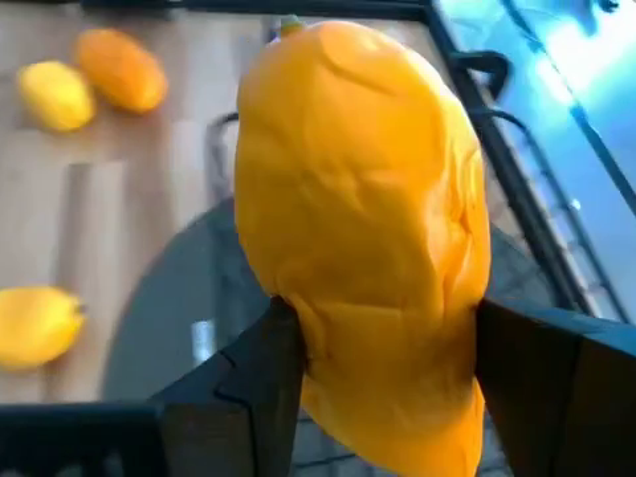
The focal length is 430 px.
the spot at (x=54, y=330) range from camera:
27.6 centimeters
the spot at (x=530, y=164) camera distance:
45.4 centimeters
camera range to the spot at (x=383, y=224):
8.3 centimeters
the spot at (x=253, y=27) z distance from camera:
52.0 centimeters
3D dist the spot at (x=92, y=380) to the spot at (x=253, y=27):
42.3 centimeters
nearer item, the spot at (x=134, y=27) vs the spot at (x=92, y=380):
the spot at (x=92, y=380)
